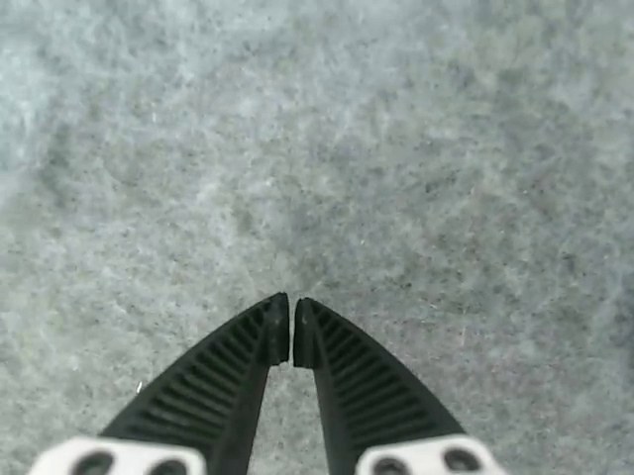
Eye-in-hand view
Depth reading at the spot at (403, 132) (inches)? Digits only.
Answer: 4.8
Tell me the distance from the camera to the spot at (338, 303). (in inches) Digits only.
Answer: 5.2
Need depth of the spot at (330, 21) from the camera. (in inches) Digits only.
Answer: 4.6
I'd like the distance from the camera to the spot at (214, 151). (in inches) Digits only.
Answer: 4.9
